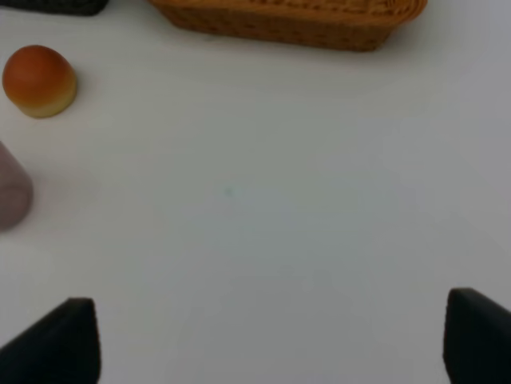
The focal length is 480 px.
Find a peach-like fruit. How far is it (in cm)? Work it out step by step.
Pixel: (40, 79)
Endpoints: (15, 105), (63, 57)
Span in the image = √((63 − 15)² + (105 − 57)²) = 68 px
Actual span ≈ 6.4 cm
Depth = focal length × actual span / span in the image = 480 × 6.4 / 68 = 45.2 cm
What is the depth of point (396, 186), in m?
0.410
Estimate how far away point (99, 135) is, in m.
0.460
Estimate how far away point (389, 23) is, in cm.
42.5
